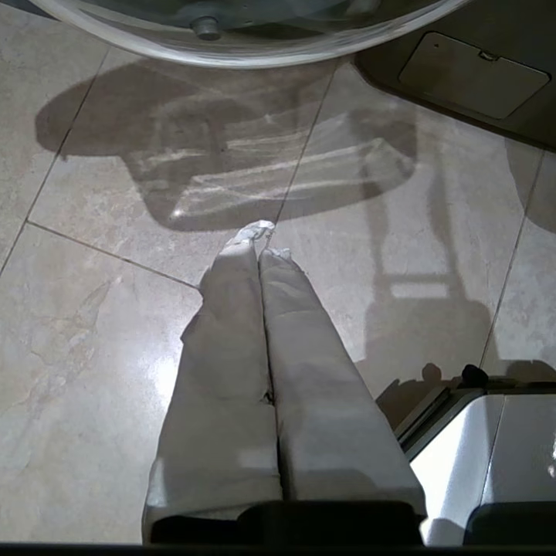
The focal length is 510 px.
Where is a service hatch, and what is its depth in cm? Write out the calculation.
Location: (473, 74)
Edge pixels: (410, 57), (525, 100)
Size in the image = √((525 - 410)² + (100 - 57)²) = 123 px
Actual size ≈ 16.2 cm
Depth = focal length · actual size / size in the image = 510 · 16.2 / 123 = 67.2 cm
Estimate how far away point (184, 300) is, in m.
0.707
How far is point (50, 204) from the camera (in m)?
0.730
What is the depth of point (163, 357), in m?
0.693
